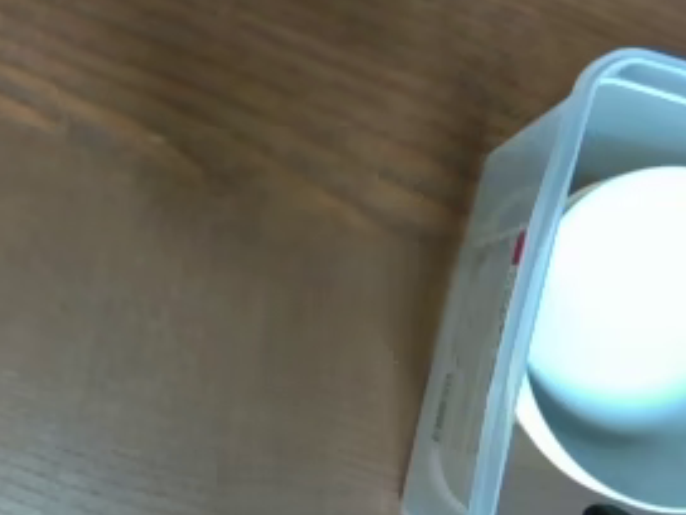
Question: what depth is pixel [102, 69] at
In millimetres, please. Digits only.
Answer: 324

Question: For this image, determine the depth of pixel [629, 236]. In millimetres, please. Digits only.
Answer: 345

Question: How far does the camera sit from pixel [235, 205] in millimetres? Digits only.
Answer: 332

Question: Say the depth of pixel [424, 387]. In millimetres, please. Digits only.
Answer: 346

